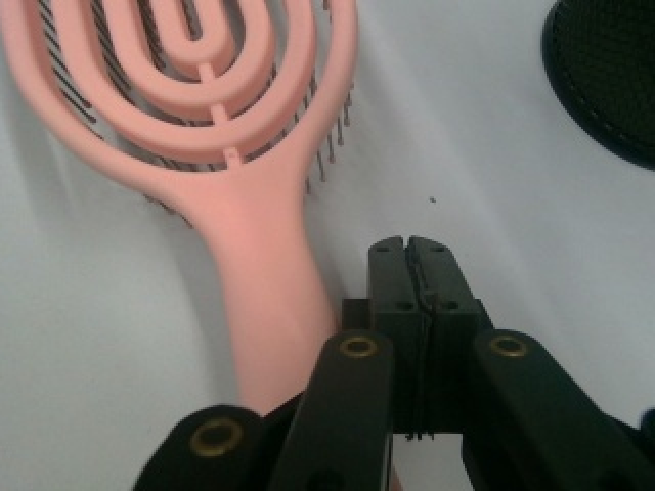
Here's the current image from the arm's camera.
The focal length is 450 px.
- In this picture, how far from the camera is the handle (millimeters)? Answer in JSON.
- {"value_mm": 90}
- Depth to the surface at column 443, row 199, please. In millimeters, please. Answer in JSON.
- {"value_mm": 128}
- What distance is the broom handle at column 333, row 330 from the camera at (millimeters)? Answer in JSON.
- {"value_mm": null}
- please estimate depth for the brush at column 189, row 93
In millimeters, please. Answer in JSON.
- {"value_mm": 94}
